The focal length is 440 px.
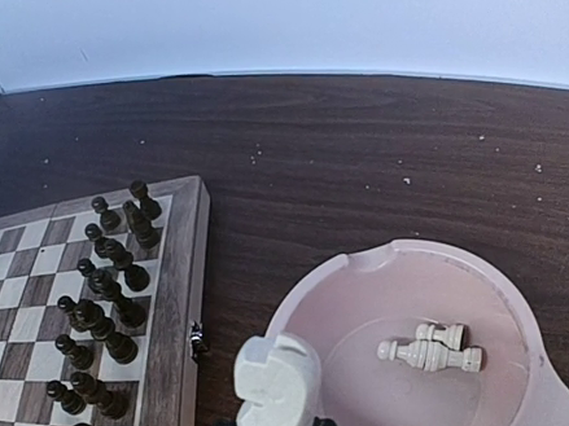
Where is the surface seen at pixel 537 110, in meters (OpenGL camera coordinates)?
(0.242, 0.096, -0.365)

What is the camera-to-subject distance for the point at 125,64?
603 millimetres

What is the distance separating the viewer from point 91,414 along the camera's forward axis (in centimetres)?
22.3

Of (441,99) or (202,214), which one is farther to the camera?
(441,99)

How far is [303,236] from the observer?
0.32m

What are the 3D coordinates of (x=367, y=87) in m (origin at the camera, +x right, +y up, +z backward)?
(0.087, 0.131, -0.442)

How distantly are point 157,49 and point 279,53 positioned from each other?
0.593 ft

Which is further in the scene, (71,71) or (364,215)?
(71,71)

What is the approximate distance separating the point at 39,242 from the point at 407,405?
1.019 feet

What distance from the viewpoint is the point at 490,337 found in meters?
0.21

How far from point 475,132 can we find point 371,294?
0.20m

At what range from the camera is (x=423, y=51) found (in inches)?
17.59

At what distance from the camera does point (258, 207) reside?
1.147 feet

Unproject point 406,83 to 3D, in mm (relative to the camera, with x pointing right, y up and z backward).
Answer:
(127, 134, -432)

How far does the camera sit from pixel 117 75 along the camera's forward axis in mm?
625

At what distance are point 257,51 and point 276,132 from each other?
0.540 ft

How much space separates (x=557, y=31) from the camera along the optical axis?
0.37 m

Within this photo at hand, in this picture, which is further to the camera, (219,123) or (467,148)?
(219,123)

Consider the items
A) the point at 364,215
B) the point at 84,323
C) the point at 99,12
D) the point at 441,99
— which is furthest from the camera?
the point at 99,12

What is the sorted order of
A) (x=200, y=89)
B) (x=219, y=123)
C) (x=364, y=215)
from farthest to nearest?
(x=200, y=89) > (x=219, y=123) > (x=364, y=215)

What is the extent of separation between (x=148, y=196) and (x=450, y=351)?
235 millimetres

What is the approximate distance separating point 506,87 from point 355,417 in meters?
0.35

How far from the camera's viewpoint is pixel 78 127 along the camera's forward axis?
519mm
